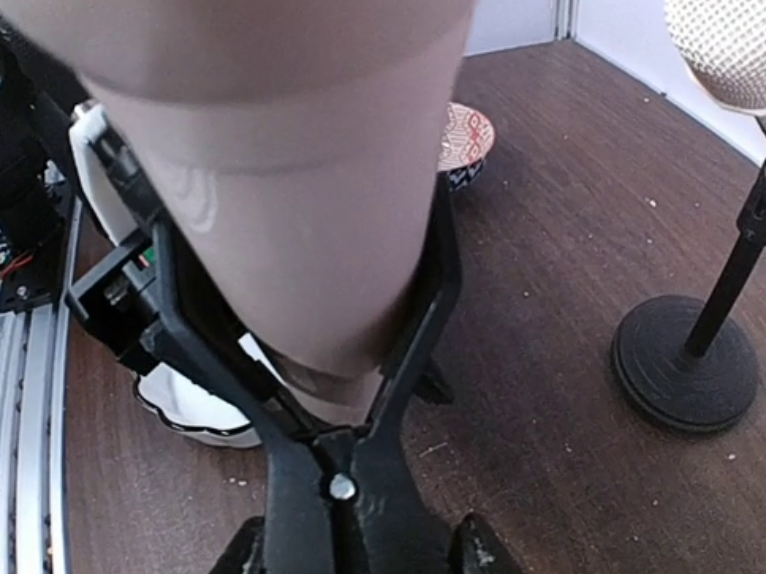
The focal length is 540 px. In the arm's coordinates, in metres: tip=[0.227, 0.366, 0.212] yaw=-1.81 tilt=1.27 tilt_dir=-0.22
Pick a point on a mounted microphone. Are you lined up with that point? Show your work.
Mounted microphone: at (747, 18)
Spot straight below the gripper: (364, 537)
Gap right in the picture ≈ 0.102 m
Gap up in the picture ≈ 0.076 m
Picture right, in the arm's axes = (cos(yaw), sin(yaw)) = (cos(-1.81), sin(-1.81)) = (-0.237, -0.972)
Picture up, in the arm's axes = (-sin(yaw), cos(yaw)) = (0.972, -0.237)
Move = gap right × picture right + gap up × picture up = 0.102 × (-0.237, -0.972) + 0.076 × (0.972, -0.237) = (0.050, -0.117) m
New position = tip + move = (0.227, 0.366) + (0.050, -0.117) = (0.277, 0.249) m
Length of the move = √(0.050² + (-0.117)²) = 0.127 m
Lined up (within 0.02 m)? 0.127 ≥ 0.02, so no
